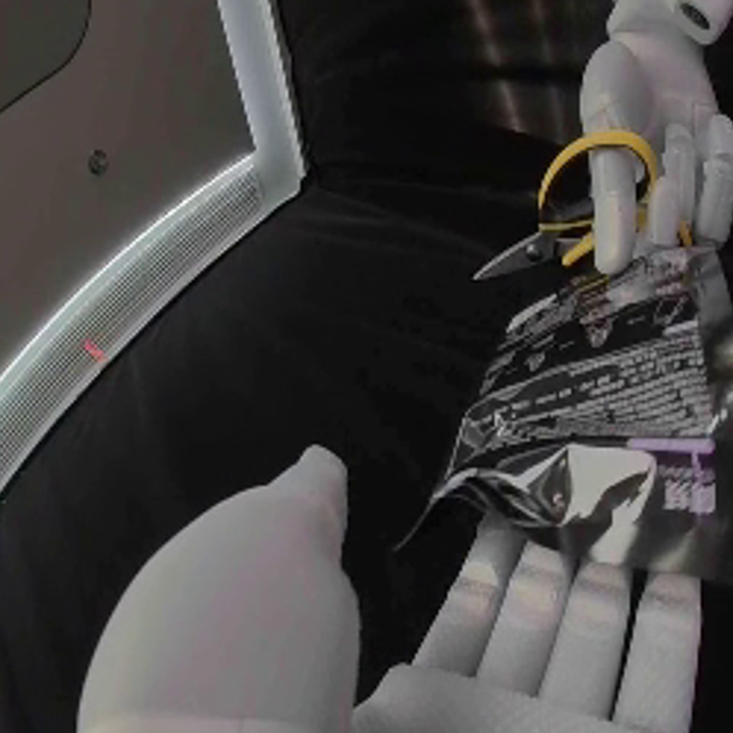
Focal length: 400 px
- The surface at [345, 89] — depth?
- 1.452 m.
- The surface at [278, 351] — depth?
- 1.051 m.
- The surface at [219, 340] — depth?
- 1.148 m.
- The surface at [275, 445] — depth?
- 0.837 m.
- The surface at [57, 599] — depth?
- 0.673 m.
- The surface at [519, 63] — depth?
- 1.098 m.
